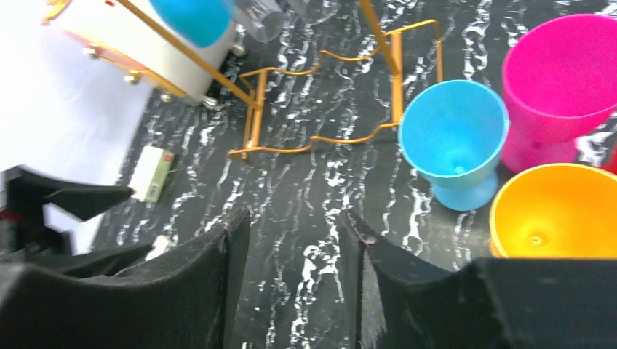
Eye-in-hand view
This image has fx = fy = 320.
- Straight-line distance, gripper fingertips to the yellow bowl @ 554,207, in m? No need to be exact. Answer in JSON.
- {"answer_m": 0.25}
